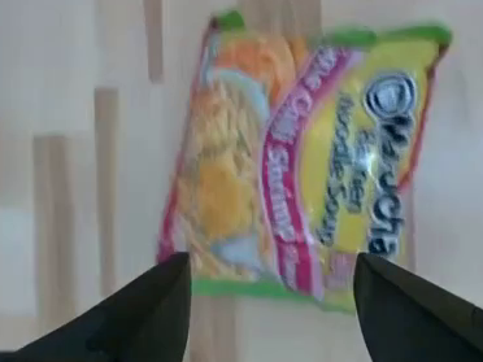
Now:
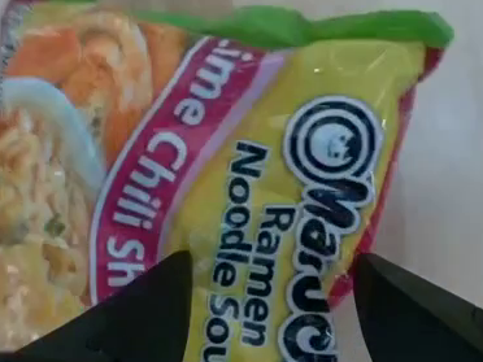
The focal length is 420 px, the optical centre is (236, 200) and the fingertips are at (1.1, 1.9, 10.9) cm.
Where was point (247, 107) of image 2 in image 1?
[344, 78]
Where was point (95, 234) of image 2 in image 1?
[262, 147]
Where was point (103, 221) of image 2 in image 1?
[267, 139]
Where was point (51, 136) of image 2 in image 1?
[239, 96]
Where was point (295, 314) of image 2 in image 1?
[380, 194]
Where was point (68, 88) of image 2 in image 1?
[248, 69]
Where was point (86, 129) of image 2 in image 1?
[261, 91]
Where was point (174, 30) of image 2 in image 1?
[303, 41]
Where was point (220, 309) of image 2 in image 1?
[334, 193]
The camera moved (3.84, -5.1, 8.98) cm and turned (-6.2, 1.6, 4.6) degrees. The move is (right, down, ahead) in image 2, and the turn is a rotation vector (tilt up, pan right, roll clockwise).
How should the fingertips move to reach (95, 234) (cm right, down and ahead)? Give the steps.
Same point in image 1: (262, 147)
Lens distortion: small
Corrected for the turn = (262, 147) rotated by (6.2, -1.6, -4.6) degrees = (244, 99)
Disparity in x = 244 − 95 = 149 px
Pixels from centre = 244 − 236 = 8 px
Depth = (focal length × move right − pixels from centre × move ahead) ÷ disparity = (420 × 3.84 − 8 × 8.98) ÷ 149 = (1612.8 − 71.84) ÷ 149 = 1540.96 ÷ 149 = 10.3 cm
Right of the camera = (x − centre x) × depth ÷ focal length = (95 − 236) × 10.3 ÷ 420 = -3.5 cm
Down from the camera = (y − centre y) × depth ÷ focal length = (234 − 200) × 10.3 ÷ 420 = 0.8 cm
From the fingertips = (right, down, depth) − fingertips = (-3.5, 0.8, 10.3) − (1.1, 1.9, 10.9) = (-4.6, -1.1, -0.6) cm
Is that point where the fingertips would close? maybe
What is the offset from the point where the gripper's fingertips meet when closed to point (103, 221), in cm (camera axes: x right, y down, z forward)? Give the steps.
Same point in image 1: (267, 139)
Lens distortion: small
Corrected for the turn = (267, 139) rotated by (6.2, -1.6, -4.6) degrees = (249, 90)
Disparity in x = 249 − 103 = 146 px
Pixels from centre = 249 − 236 = 13 px
Depth = (focal length × move right − pixels from centre × move ahead) ÷ disparity = (420 × 3.84 − 13 × 8.98) ÷ 146 = (1612.8 − 116.74) ÷ 146 = 1496.06 ÷ 146 = 10.2 cm
Right of the camera = (x − centre x) × depth ÷ focal length = (103 − 236) × 10.2 ÷ 420 = -3.2 cm
Down from the camera = (y − centre y) × depth ÷ focal length = (221 − 200) × 10.2 ÷ 420 = 0.5 cm
From the fingertips = (right, down, depth) − fingertips = (-3.2, 0.5, 10.2) − (1.1, 1.9, 10.9) = (-4.3, -1.4, -0.7) cm
Is that point where the fingertips would close? maybe
